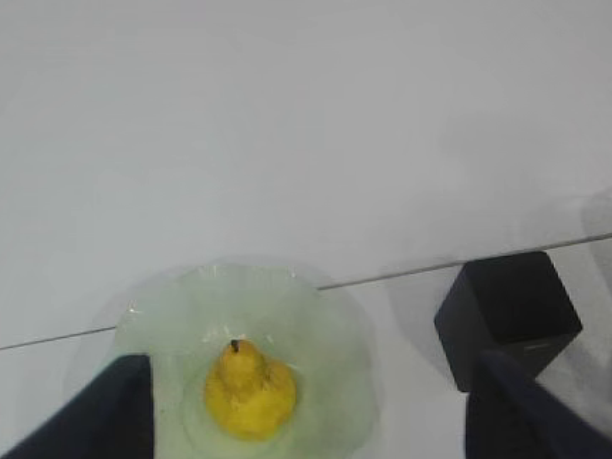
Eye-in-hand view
Prompt: Is the surface at (421, 63) nearer than 70 in to the camera or not? Write 1 for yes and 0 for no.
Response: 1

Prompt: So how far away from us is the surface at (337, 155) in this picture? A rough figure will do.
Response: Roughly 29 in from the viewpoint.

Prompt: What is the direct line distance between the surface at (421, 63) and the surface at (405, 392)? A rough figure will do.
Response: My estimate is 16 in.

